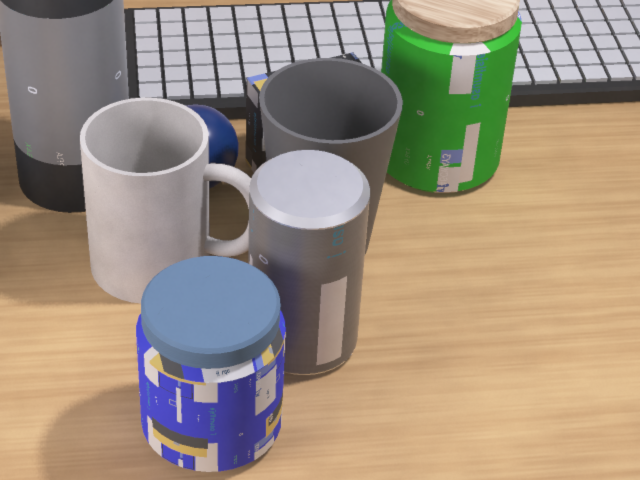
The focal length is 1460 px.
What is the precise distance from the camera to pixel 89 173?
2.770 ft

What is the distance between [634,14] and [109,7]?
45.2cm

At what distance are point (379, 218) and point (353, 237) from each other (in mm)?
172

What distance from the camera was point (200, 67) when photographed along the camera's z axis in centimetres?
105.1

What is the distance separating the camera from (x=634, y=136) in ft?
3.414

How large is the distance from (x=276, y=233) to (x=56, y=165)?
20.9 cm

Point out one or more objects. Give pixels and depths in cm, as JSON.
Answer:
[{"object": "can", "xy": [312, 252], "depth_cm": 78.5}]

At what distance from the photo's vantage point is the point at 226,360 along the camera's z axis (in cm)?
73.9

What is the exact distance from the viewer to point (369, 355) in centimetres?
86.9

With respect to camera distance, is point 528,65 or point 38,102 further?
point 528,65

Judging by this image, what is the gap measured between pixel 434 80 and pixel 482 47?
37 mm

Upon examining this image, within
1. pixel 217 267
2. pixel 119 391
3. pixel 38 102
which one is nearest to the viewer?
pixel 217 267

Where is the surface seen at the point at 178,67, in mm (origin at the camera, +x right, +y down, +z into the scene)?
(-102, -124, 1050)

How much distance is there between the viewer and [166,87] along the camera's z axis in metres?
1.032

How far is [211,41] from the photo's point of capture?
3.549ft

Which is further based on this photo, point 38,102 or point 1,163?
point 1,163

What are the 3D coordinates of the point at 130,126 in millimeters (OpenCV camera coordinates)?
(-116, -69, 890)

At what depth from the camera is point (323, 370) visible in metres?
0.850
